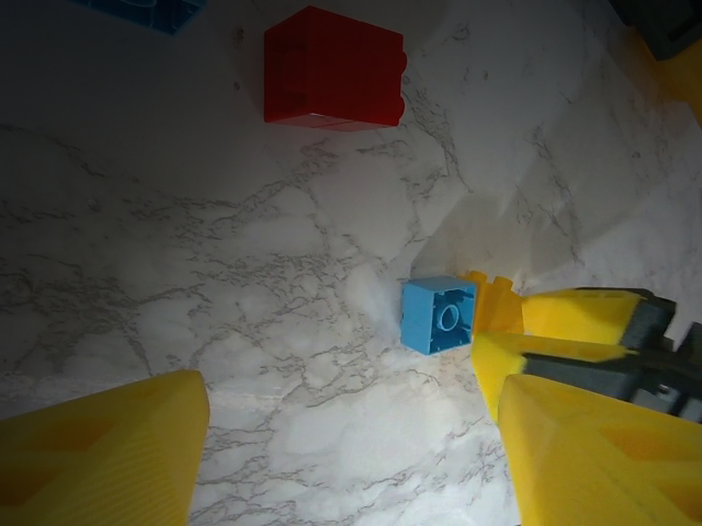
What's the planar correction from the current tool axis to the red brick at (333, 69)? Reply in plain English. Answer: It needs 0.8 centimeters left and 5.9 centimeters up.
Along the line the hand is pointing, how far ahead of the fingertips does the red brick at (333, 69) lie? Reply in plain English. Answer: It's 7.9 centimeters.
